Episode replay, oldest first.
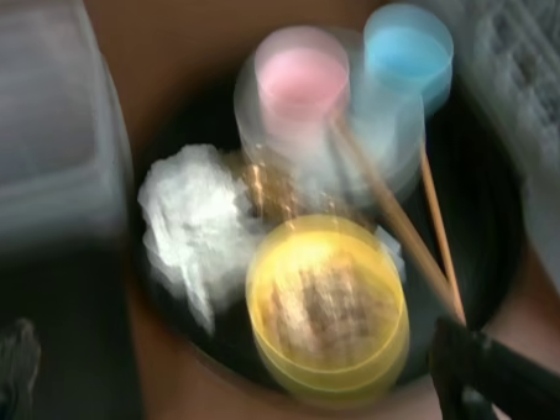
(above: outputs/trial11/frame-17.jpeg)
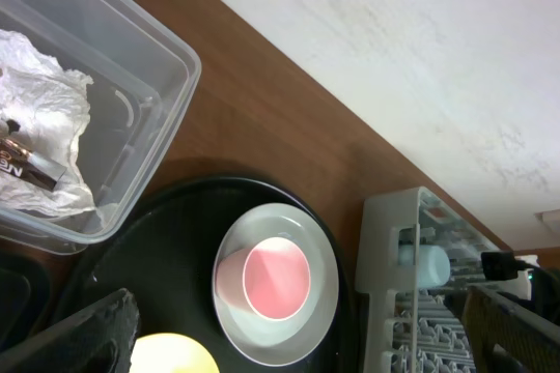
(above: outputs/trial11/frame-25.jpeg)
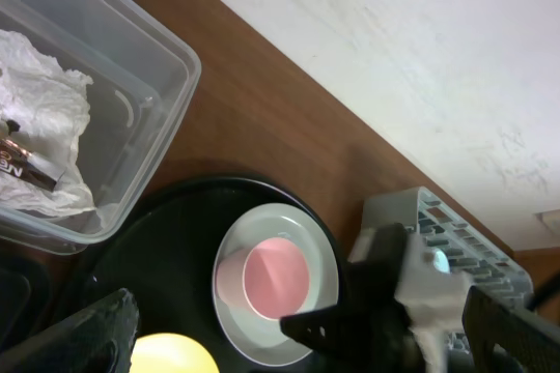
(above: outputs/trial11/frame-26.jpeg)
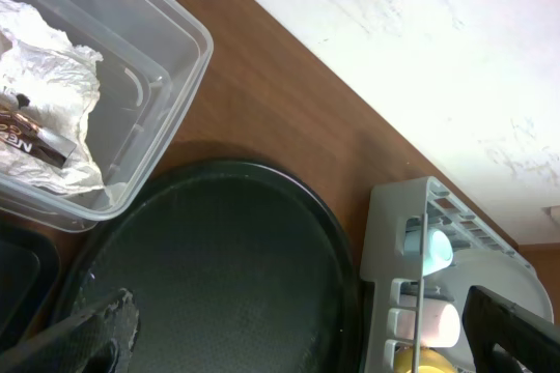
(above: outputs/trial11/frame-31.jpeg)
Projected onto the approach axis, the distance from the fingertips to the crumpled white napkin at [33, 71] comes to 19.0 cm.
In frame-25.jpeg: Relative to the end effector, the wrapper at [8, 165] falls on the left.
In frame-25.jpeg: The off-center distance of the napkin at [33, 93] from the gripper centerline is 21.0 cm left.
